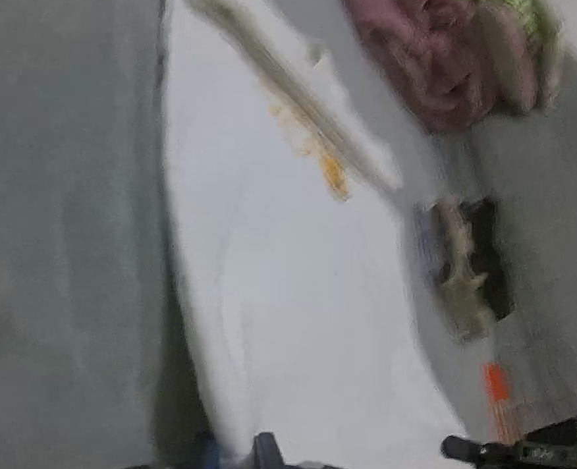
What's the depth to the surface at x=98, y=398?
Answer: 5.1 inches
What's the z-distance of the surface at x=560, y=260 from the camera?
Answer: 41.4 inches
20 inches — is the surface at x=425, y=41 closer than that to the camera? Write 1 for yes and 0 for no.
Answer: 0
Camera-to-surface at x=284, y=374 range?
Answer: 8.3 inches
